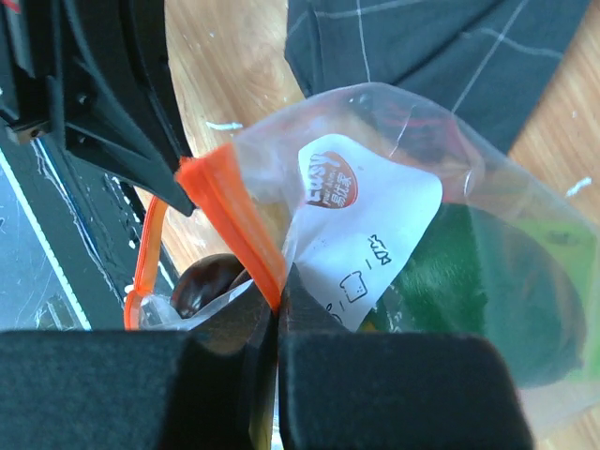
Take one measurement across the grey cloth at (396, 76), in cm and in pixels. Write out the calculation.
Physical size ≈ 15.6 cm
Edge pixels: (295, 76), (551, 76)
Apparent size = 551 − 295 = 256 px
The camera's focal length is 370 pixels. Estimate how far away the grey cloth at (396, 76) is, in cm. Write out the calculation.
Distance = focal length × physical size / apparent size = 370 × 15.6 / 256 = 22.5 cm
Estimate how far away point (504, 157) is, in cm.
23.0
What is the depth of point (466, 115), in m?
0.23
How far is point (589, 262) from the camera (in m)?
0.22
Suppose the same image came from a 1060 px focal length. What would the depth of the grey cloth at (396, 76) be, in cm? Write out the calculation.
Distance = focal length × physical size / apparent size = 1060 × 15.6 / 256 = 64.6 cm
